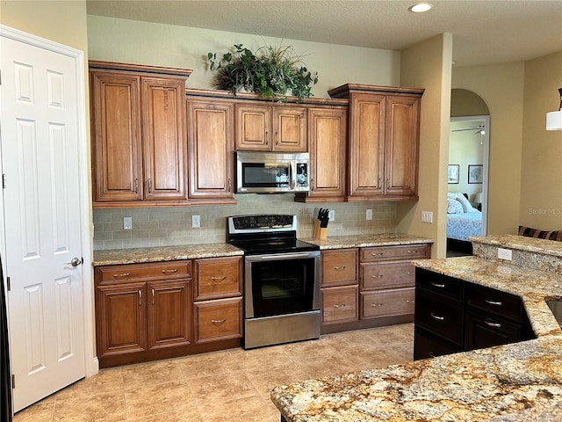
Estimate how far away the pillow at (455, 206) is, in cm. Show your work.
Endpoints: (447, 210), (463, 210)
Actual span: about 31.3 cm
Span in pixels = 463 - 447 = 16 px
Focal length: about 440 px
Distance from the camera = focal length * actual span / span in pixels = 440 * 31.3 / 16 = 860.8 cm
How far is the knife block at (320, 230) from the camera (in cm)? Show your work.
Endpoints: (318, 219), (318, 240)
Actual span: about 21.1 cm
Span in pixels = 240 - 219 = 21 px
Distance from the camera = focal length * actual span / span in pixels = 440 * 21.1 / 21 = 442.1 cm
